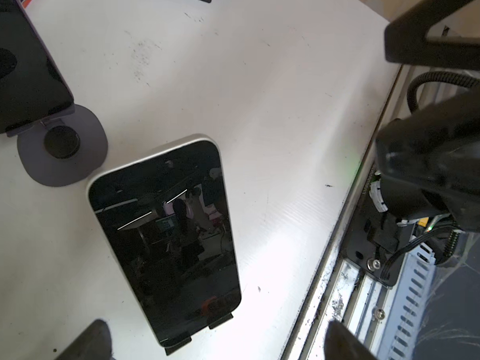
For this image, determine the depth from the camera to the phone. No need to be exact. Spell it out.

six inches

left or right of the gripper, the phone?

left

